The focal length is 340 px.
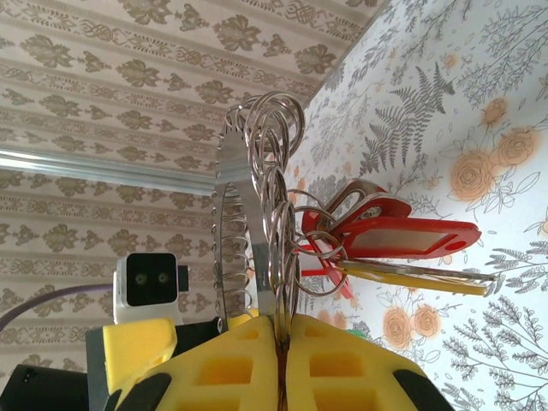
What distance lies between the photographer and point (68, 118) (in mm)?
689

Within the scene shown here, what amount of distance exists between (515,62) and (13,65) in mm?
707

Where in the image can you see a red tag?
(402, 238)

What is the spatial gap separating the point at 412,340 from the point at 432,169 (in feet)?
0.564

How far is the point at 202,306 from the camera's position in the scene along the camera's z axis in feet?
2.783

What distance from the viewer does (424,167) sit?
0.346 m

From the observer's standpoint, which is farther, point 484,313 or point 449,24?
point 449,24

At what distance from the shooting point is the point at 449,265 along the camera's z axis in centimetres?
30.4

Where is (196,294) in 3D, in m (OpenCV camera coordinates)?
(-0.204, 0.227, 0.853)

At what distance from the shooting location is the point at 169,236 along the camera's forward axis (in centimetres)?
88.1

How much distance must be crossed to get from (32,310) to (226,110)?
0.594 metres

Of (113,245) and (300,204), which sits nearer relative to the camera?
(300,204)

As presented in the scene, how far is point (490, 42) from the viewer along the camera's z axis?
29.2 cm

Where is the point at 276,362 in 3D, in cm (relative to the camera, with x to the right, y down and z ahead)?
(0.0, 3.2, 6.7)

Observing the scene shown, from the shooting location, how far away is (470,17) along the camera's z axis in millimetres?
314

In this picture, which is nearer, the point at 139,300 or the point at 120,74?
the point at 139,300

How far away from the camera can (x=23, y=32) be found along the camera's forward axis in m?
0.499

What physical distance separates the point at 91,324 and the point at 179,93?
21.34 inches
